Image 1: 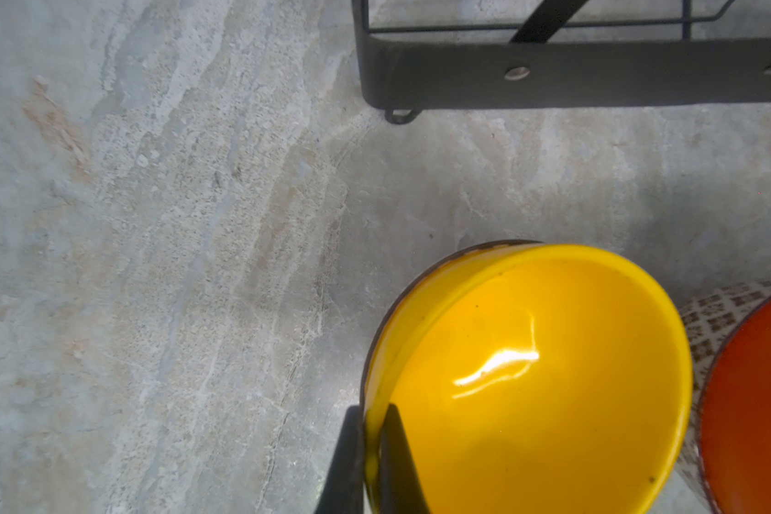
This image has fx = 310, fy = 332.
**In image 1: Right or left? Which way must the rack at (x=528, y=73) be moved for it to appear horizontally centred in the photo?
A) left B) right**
A) left

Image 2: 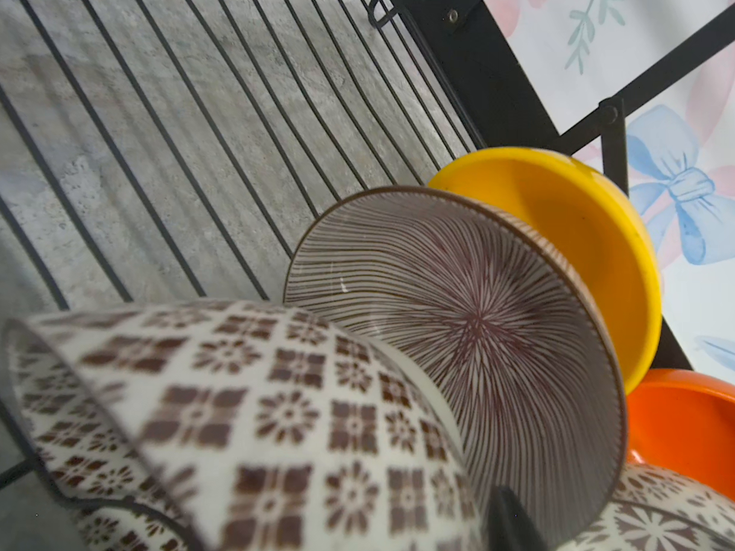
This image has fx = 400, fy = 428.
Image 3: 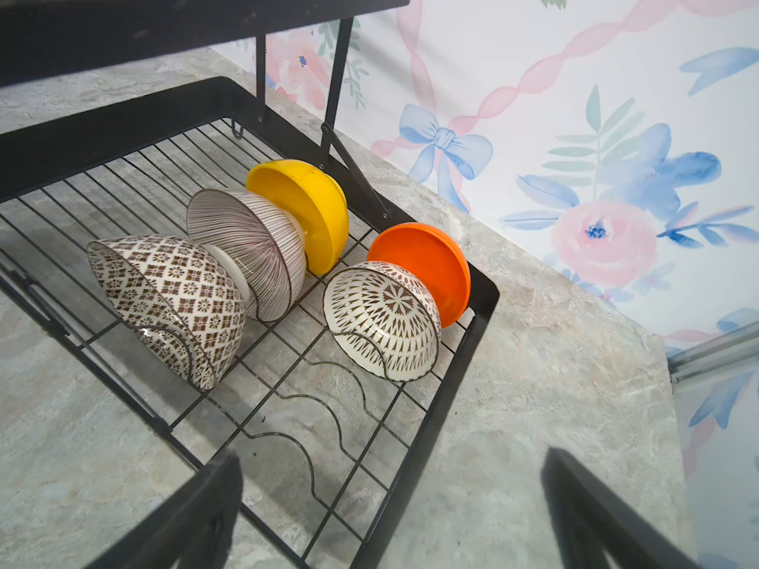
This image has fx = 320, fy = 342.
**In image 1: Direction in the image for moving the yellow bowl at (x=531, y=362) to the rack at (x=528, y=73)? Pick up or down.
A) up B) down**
A) up

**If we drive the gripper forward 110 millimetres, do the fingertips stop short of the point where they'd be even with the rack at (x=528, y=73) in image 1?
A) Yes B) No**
B) No

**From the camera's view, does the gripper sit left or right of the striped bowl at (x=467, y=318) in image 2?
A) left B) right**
A) left

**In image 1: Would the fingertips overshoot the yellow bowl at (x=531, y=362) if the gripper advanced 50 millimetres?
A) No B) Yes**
B) Yes

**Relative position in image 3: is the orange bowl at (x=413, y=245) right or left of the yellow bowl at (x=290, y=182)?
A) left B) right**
B) right

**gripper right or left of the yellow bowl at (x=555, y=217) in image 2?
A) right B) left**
B) left

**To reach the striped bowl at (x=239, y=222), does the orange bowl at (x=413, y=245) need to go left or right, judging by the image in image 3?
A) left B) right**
A) left

